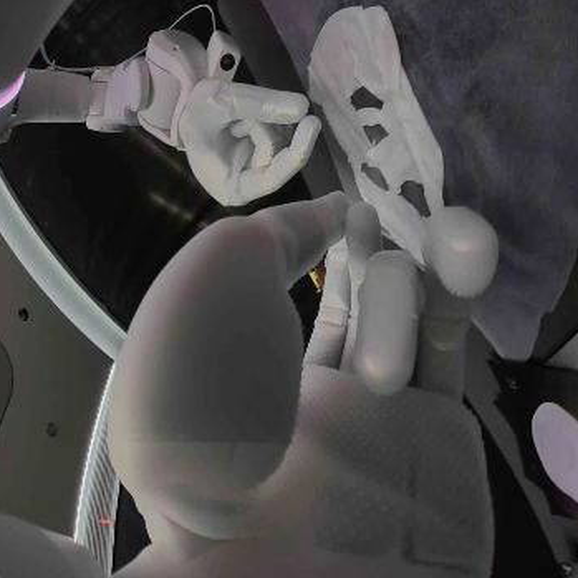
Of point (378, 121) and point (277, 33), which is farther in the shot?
point (277, 33)

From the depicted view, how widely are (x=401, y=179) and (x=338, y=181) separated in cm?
23.6

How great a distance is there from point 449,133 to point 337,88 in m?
0.131

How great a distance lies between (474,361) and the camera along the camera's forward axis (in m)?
0.197

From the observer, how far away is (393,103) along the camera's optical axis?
0.417 ft

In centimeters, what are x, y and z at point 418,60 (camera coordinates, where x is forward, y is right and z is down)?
(8.6, 7.4, -10.2)

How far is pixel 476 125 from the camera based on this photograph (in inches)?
3.01

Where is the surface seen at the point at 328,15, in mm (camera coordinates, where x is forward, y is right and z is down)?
(122, 33, -174)

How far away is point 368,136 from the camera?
0.184 meters

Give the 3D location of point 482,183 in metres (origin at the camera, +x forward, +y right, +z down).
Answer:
(0.091, 0.110, -0.045)

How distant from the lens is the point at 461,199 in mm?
116

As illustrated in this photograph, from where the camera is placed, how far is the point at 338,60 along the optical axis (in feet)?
0.492

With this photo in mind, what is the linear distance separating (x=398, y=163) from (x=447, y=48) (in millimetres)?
101

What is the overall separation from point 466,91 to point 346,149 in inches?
7.58

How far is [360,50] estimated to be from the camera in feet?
0.394

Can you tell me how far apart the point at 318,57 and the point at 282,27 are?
8.4 centimetres

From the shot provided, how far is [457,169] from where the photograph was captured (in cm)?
10.6

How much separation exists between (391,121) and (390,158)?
3.3 centimetres

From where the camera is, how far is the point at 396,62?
99 mm
